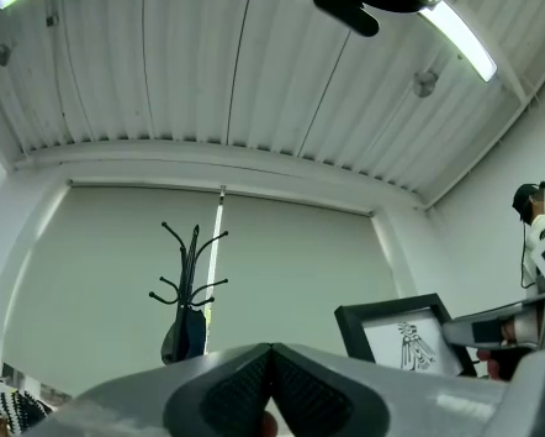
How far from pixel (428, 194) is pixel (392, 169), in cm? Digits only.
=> 75.2
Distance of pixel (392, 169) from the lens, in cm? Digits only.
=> 199.4
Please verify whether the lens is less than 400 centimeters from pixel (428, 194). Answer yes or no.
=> Yes.
